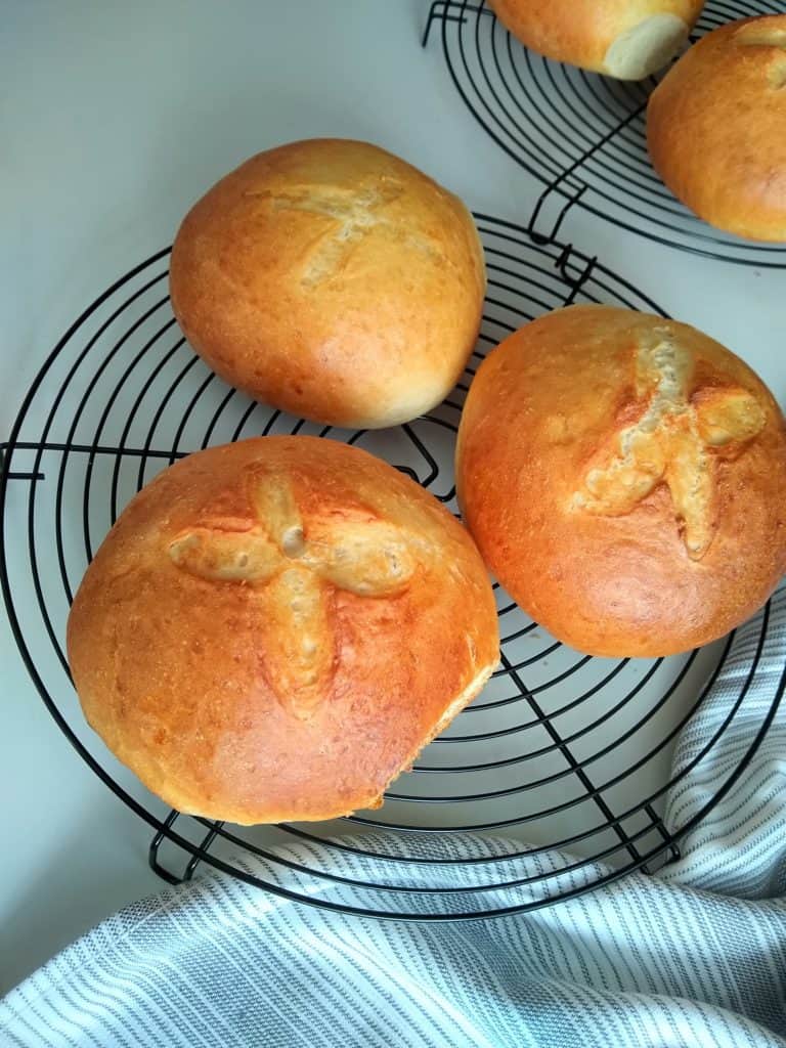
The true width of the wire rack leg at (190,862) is 2.0 cm.
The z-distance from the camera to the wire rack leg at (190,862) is 45.9 cm.
